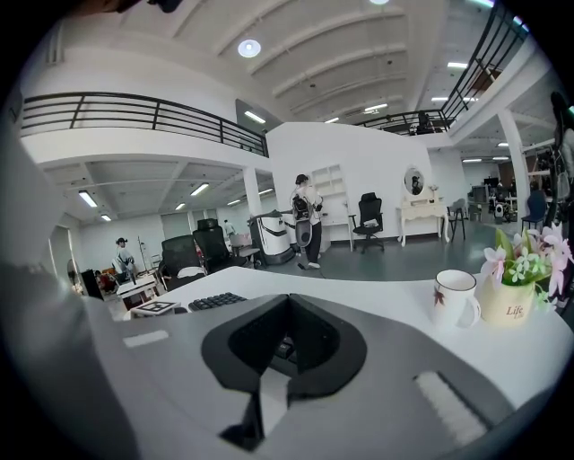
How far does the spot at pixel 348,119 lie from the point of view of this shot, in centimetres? 546.1cm from the camera.
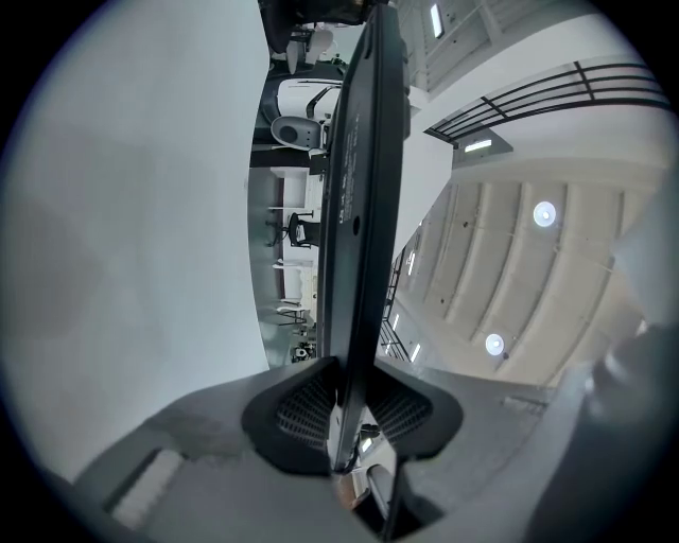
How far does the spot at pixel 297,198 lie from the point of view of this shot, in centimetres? 279.2cm from the camera.
